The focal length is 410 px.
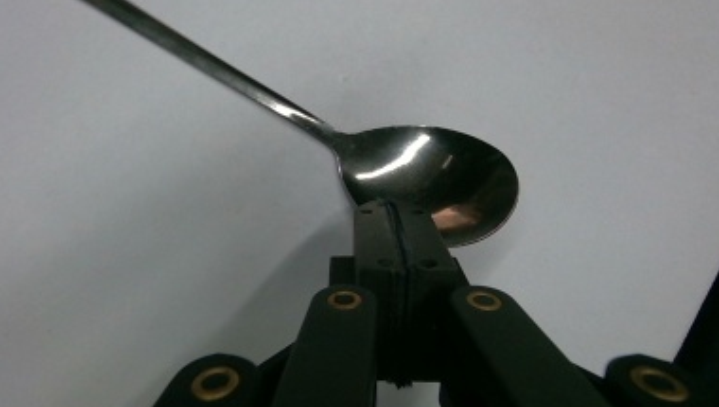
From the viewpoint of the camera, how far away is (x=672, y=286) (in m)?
0.127

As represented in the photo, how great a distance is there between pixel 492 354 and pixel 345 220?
57mm

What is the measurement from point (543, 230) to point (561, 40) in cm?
7.9

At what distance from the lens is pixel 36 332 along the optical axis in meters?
0.100

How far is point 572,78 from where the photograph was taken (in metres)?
0.152

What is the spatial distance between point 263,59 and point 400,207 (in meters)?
0.074

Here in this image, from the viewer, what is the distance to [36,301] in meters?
0.102

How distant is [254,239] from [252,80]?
0.176ft

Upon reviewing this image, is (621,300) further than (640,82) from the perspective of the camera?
No

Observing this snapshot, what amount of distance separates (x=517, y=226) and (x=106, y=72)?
13.5 cm

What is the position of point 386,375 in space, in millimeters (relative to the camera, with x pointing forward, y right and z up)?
(79, 5, -33)

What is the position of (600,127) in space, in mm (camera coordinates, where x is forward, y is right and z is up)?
(146, 85, 27)

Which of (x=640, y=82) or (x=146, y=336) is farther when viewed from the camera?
(x=640, y=82)

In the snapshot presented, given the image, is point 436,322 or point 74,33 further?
point 74,33

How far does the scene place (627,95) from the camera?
15.2 cm

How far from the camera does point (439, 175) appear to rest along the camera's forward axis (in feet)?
0.361

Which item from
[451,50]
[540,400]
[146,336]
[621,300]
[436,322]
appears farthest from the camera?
[451,50]

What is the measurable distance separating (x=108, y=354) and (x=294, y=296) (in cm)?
4.8

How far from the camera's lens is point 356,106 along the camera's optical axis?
0.135 metres

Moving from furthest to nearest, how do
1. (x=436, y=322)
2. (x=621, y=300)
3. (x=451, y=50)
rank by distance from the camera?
1. (x=451, y=50)
2. (x=621, y=300)
3. (x=436, y=322)

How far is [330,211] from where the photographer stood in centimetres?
11.5

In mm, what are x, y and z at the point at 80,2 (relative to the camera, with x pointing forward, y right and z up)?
(136, -94, 67)

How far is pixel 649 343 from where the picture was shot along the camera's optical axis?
0.393ft
